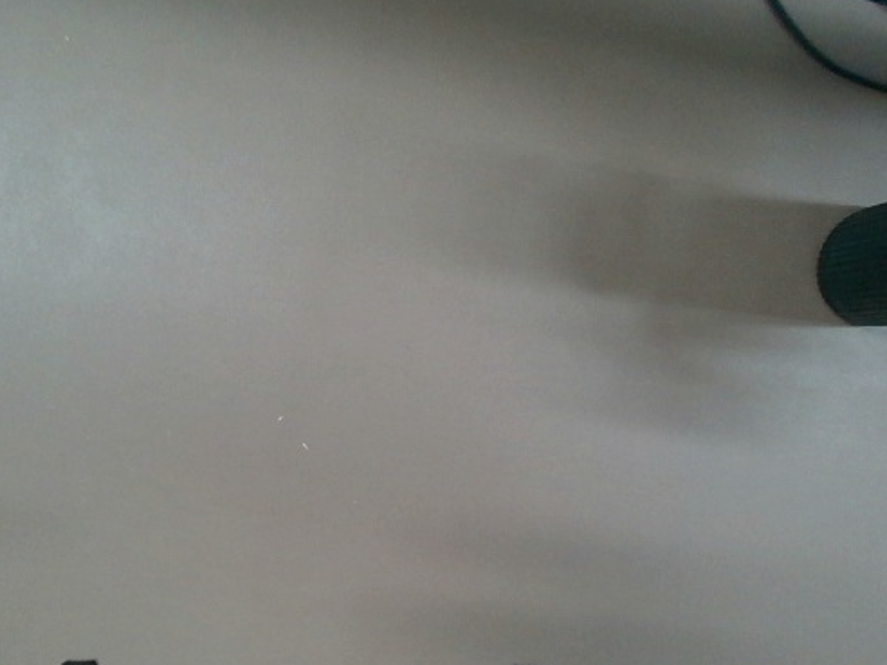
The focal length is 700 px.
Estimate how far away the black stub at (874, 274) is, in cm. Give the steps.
Real size ≈ 8.7 cm
Edges: (874, 208), (874, 325)
Size in the image = 325 − 208 = 117 px
Depth = focal length × real size ÷ size in the image = 700 × 8.7 ÷ 117 = 52.1 cm
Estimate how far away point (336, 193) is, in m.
0.549
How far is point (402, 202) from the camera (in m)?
0.551
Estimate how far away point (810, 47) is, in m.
0.543
